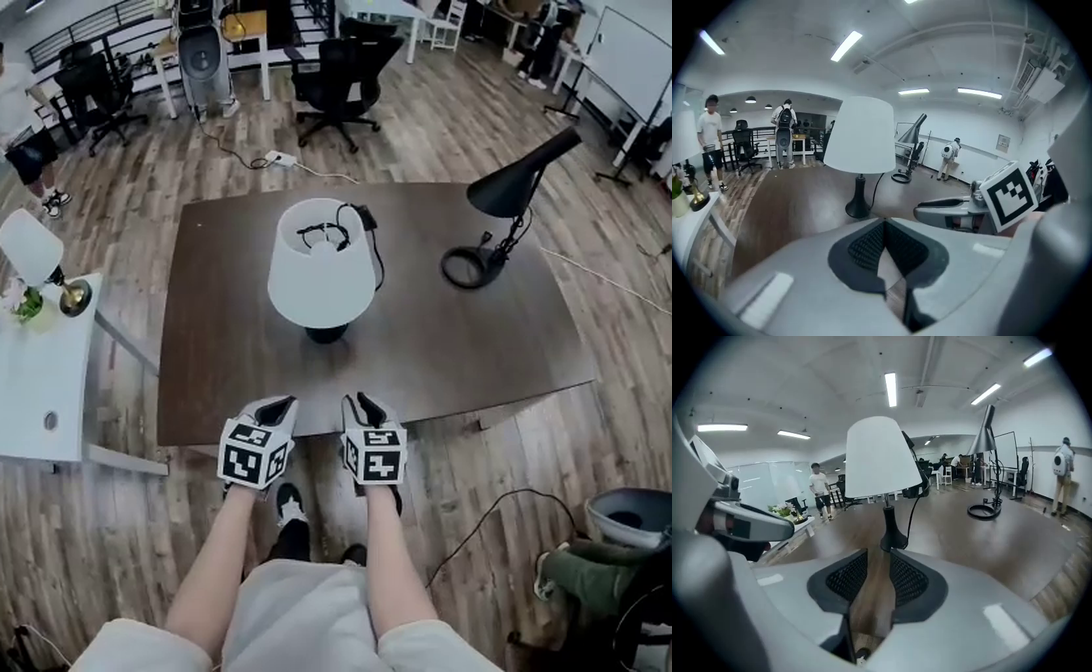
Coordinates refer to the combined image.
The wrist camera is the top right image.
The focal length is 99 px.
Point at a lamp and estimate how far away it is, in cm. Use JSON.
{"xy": [863, 135], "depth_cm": 21.7}
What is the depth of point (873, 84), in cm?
338.7
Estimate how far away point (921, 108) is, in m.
3.751
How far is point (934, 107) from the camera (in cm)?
338.3
